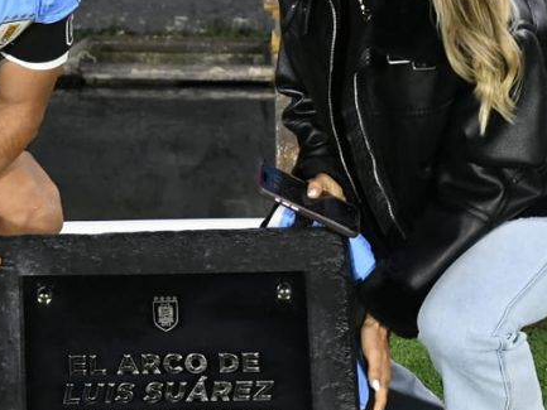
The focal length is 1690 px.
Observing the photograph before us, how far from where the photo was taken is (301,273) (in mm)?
2880

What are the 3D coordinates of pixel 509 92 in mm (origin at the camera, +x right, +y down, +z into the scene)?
(410, -195, 2952)

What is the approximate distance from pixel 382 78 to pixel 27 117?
774 mm

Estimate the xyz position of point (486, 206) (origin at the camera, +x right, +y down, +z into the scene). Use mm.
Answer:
(377, 2, 3003)

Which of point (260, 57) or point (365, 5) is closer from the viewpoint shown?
point (365, 5)

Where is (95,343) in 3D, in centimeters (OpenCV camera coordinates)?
(-30, 24, 286)

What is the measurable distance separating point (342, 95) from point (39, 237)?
25.5 inches

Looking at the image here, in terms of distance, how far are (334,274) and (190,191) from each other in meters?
4.02

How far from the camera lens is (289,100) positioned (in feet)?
11.1

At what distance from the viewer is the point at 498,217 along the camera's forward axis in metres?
3.04

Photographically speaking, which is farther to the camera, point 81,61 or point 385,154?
point 81,61

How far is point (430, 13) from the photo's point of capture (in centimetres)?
300

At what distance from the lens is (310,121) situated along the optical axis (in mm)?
3307

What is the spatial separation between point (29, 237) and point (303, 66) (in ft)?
2.25

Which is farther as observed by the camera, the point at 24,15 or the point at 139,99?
the point at 139,99

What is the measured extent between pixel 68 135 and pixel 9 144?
4.05 meters

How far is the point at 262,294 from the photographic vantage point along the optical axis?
2.88m

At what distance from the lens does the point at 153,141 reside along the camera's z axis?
24.3 ft

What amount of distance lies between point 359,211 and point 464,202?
256mm

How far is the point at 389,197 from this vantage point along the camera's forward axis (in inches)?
124

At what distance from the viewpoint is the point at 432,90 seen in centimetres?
301
